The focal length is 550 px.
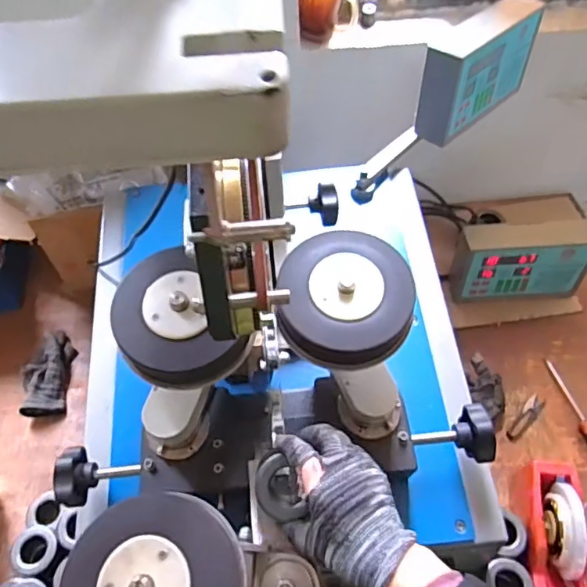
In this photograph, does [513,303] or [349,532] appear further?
[513,303]

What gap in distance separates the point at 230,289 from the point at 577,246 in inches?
27.67

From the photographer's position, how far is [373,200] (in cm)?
84.7

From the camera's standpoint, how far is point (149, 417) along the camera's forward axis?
56.7cm

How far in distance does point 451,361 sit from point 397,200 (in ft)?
0.869

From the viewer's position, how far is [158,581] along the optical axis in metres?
0.414

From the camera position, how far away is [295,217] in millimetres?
738

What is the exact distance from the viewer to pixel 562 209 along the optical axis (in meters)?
1.133

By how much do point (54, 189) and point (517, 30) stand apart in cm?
76.8

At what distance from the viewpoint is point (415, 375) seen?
0.728 metres

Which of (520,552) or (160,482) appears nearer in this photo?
(160,482)

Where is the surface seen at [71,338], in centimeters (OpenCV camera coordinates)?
(-41.0, 8.2, 100.5)

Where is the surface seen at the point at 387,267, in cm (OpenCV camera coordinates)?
(9.2, -2.6, 53.5)

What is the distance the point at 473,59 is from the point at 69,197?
2.197 feet

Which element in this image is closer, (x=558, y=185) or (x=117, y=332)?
(x=117, y=332)

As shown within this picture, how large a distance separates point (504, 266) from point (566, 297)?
16.1 cm

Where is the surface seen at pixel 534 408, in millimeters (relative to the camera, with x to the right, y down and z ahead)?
(392, 185, 897)

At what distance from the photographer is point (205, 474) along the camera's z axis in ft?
1.977

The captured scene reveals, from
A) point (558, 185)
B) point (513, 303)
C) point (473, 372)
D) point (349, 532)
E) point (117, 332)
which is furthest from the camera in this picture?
point (558, 185)

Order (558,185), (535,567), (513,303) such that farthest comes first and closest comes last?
(558,185) > (513,303) > (535,567)

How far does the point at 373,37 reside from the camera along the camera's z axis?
881 millimetres

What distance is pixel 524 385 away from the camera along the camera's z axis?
0.923m

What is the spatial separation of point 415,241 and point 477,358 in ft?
0.765
